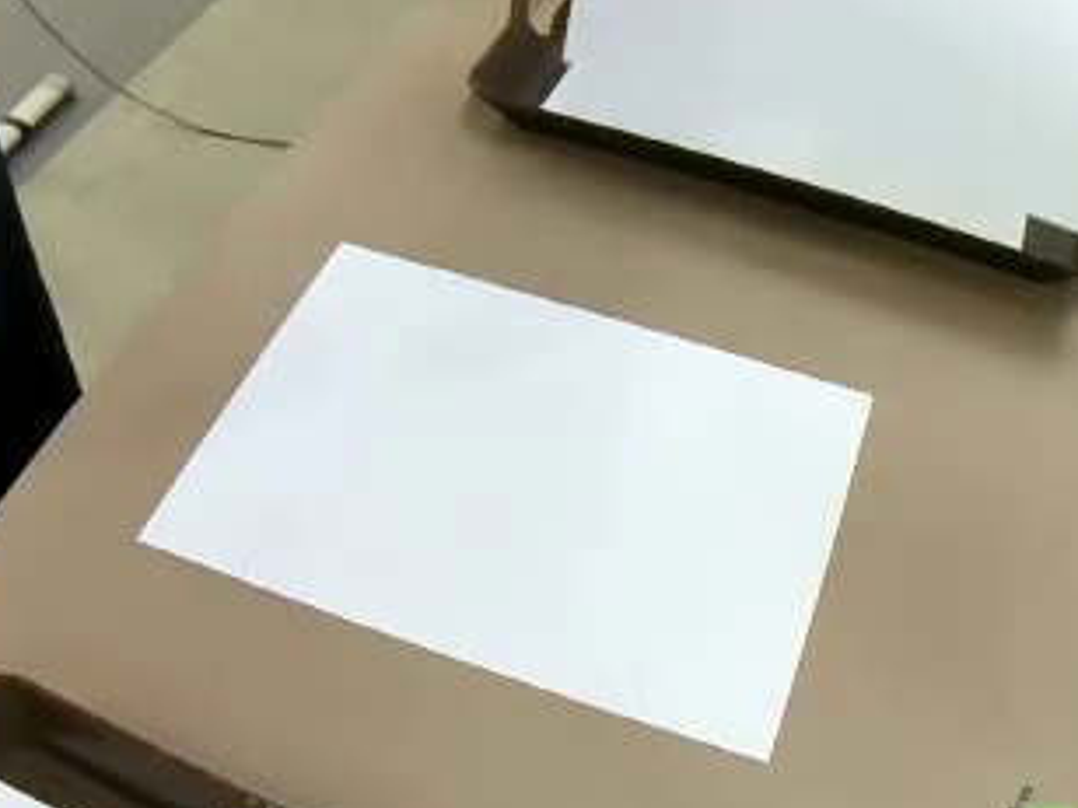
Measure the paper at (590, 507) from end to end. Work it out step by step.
Physical span ≈ 29.3 cm
Endpoints: (236, 394), (819, 580)
Span in pixels = √((819 - 236)² + (580 - 394)²) = 612 px
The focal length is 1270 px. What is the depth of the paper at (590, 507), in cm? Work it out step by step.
Depth = focal length · physical span / span in pixels = 1270 · 29.3 / 612 = 60.8 cm
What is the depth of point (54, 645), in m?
0.511
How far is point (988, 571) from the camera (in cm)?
56.9
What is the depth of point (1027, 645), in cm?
54.5
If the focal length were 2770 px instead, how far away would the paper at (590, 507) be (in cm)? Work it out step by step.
Depth = focal length · physical span / span in pixels = 2770 · 29.3 / 612 = 132.6 cm
